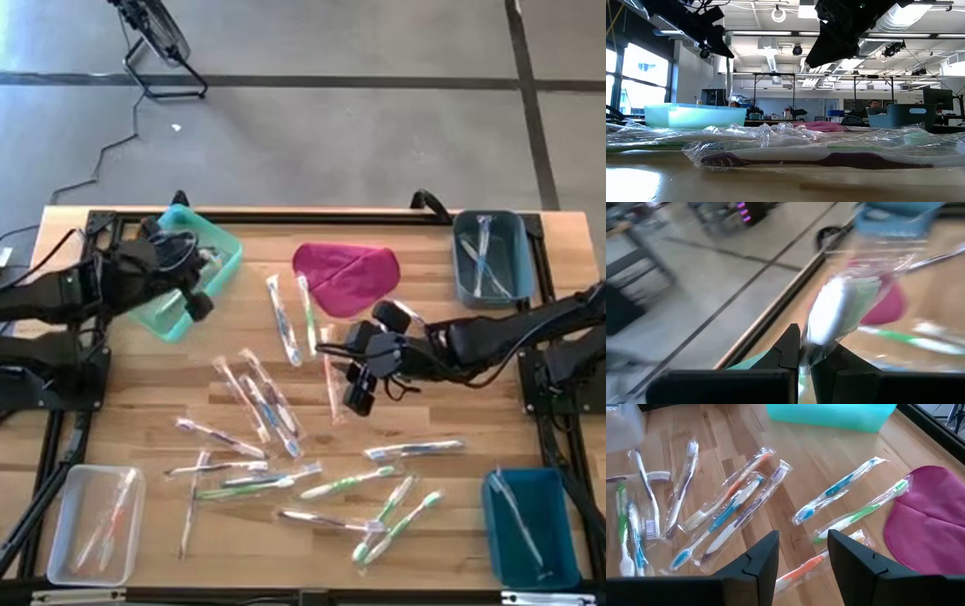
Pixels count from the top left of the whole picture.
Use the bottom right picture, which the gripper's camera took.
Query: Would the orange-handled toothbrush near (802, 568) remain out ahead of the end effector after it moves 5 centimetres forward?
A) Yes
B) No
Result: A
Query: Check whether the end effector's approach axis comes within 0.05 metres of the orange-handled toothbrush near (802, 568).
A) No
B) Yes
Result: A
